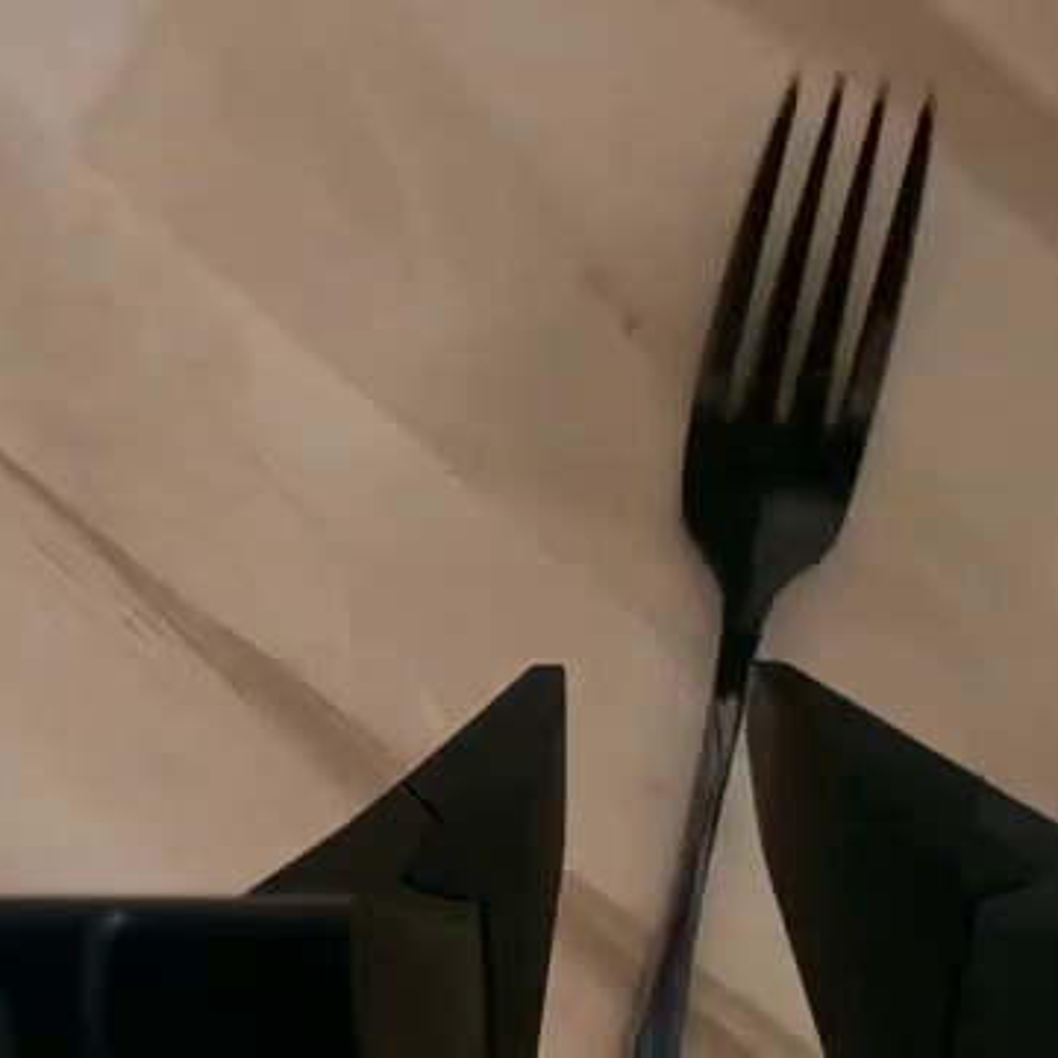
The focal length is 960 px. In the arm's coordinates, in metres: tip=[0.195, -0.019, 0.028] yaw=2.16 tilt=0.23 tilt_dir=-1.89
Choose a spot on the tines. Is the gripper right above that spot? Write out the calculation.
Tines: pixel (794, 289)
Where the gripper would land: (681, 613)
Error right in the picture ≈ 0.015 m
Error up in the picture ≈ 0.048 m
Picture right, in the arm's axes = (cos(yaw), sin(yaw)) = (cos(2.16), sin(2.16)) = (-0.556, 0.831)
Picture up, in the arm's axes = (-sin(yaw), cos(yaw)) = (-0.831, -0.556)
Move = error right × picture right + error up × picture up = 0.015 × (-0.556, 0.831) + 0.048 × (-0.831, -0.556) = (-0.048, -0.014) m
Target = tip + move = (0.195, -0.019) + (-0.048, -0.014) = (0.147, -0.033) m
Length of the move = √((-0.048)² + (-0.014)²) = 0.050 m
Lined up (within 0.02 m)? 0.050 ≥ 0.02, so no
